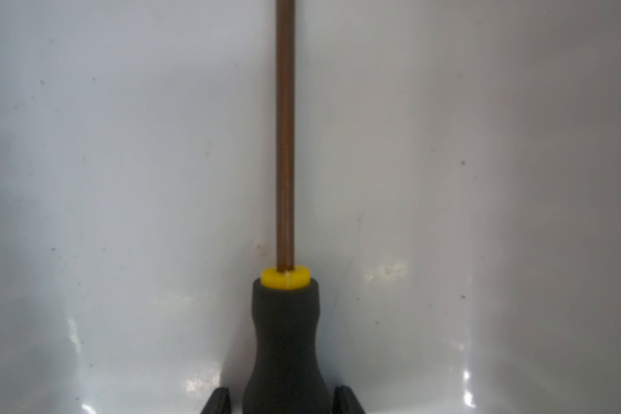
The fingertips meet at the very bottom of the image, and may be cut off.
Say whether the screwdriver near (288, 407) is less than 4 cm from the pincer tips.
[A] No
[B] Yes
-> B
